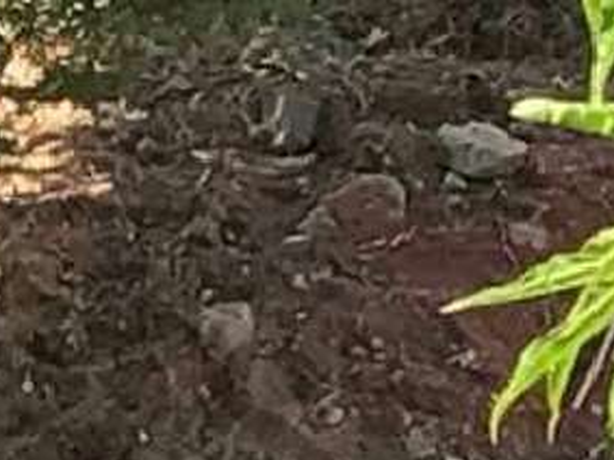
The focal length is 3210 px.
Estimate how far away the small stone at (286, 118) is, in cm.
486.7
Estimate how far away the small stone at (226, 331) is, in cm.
436.3
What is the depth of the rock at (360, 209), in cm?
465.6
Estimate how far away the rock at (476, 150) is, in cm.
475.4
